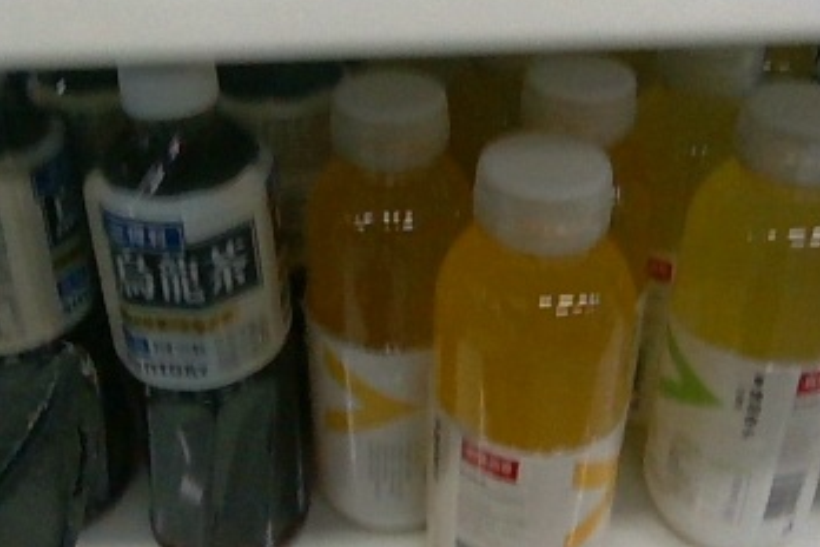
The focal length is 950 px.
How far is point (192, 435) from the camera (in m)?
0.333
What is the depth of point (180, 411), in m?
0.328
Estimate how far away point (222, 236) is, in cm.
29.9
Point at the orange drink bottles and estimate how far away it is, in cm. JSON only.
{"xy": [538, 373], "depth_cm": 28.5}
